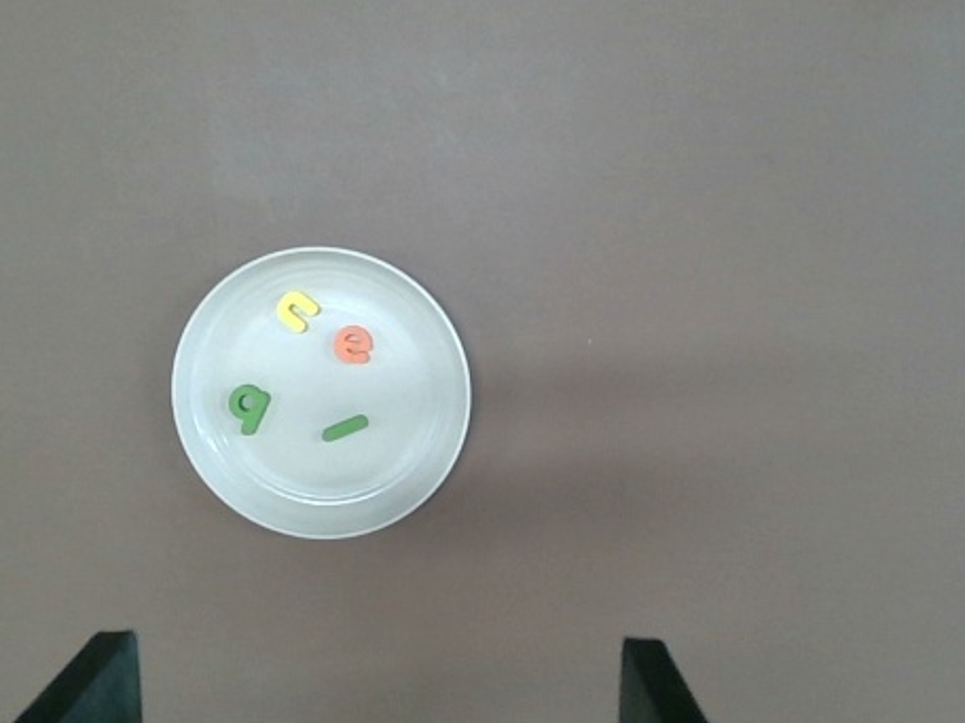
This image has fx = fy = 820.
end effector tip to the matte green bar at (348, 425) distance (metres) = 0.403
